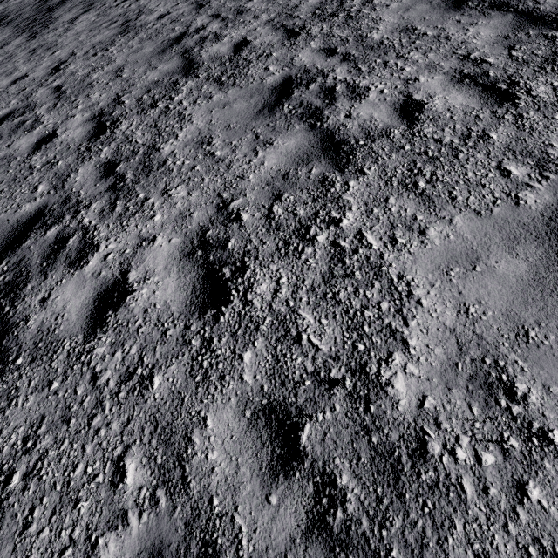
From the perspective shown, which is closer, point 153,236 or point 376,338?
point 376,338

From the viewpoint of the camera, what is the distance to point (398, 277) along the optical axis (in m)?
2.30

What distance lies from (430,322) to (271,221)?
170cm

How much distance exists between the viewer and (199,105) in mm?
4531

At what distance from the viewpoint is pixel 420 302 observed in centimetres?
216

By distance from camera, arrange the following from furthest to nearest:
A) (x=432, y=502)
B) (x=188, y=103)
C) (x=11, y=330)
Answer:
1. (x=188, y=103)
2. (x=11, y=330)
3. (x=432, y=502)

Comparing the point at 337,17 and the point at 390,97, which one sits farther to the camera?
the point at 337,17

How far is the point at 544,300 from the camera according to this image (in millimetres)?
2021

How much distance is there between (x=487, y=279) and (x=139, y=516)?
9.57 feet

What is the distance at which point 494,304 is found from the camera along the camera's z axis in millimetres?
2061

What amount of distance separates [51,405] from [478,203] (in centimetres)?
401

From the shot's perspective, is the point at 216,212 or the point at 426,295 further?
the point at 216,212

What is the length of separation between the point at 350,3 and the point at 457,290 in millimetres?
6947

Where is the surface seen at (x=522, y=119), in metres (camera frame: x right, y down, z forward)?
(2.71, -1.78, 3.10)

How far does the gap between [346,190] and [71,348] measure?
3.00 meters

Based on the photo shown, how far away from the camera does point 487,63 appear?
3.81 m

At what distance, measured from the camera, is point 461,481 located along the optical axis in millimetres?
1566

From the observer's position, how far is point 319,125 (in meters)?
3.65

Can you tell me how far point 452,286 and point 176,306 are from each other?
2.31m

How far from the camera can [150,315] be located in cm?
250

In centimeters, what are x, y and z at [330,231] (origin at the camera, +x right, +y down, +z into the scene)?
(49, -46, 268)

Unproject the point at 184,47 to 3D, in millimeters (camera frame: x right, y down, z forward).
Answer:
(-2070, -5066, 6105)

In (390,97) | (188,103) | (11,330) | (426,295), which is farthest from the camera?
(188,103)
